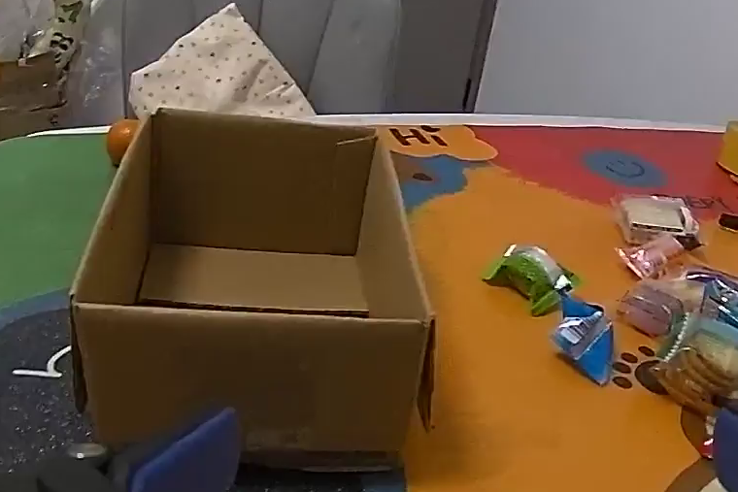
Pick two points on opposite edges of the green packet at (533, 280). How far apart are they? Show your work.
Real span ≈ 5.2 cm
Opposite edges: (503, 255), (558, 302)
Span in pixels = √((558 − 503)² + (302 − 255)²) = 72 px
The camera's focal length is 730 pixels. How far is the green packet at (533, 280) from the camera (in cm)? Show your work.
Depth = focal length × real span / span in pixels = 730 × 5.2 / 72 = 52.7 cm
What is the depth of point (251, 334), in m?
0.284
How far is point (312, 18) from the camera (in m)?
1.198
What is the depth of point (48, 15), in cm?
148.1
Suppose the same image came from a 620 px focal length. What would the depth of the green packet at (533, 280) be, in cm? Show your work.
Depth = focal length × real span / span in pixels = 620 × 5.2 / 72 = 44.8 cm
